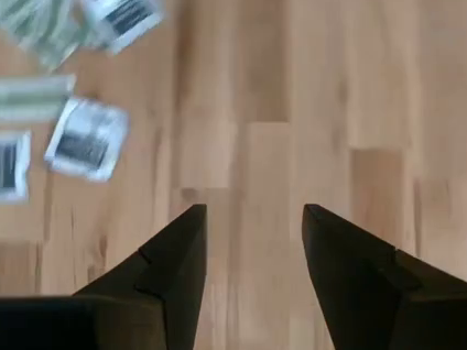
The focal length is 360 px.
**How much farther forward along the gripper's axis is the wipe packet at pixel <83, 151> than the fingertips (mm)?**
Close to 155 mm.

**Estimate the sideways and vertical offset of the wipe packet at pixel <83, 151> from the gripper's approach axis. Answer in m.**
Move 0.116 m left and 0.035 m down.

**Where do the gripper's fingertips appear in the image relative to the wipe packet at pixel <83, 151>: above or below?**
The gripper's fingertips appear below the wipe packet at pixel <83, 151> in the image.

